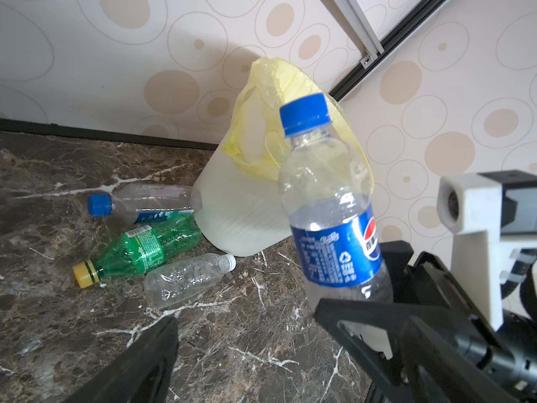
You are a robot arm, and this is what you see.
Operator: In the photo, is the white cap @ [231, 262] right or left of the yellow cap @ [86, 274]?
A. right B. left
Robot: A
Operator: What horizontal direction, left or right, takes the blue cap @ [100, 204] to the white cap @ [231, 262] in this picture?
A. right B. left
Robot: A
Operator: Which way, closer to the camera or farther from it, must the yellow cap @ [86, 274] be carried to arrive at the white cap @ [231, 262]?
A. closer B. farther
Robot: B
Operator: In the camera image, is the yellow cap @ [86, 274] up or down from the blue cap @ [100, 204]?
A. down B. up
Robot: A
